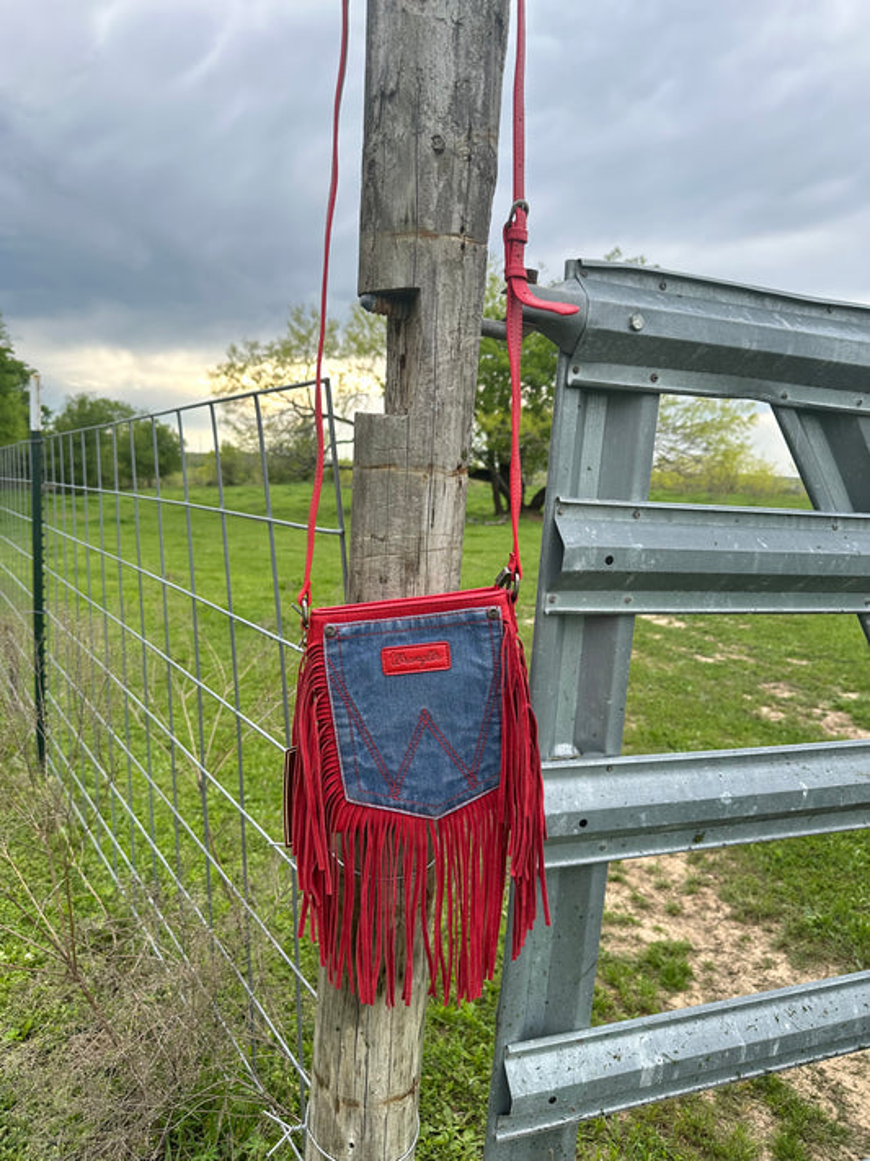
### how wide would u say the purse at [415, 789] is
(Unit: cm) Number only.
28.3

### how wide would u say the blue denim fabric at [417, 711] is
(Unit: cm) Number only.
18.3

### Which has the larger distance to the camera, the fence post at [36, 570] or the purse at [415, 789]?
fence post

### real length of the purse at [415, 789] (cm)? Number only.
45.0

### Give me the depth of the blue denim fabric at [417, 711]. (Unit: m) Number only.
1.185

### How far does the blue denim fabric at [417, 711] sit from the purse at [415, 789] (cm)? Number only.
8.9

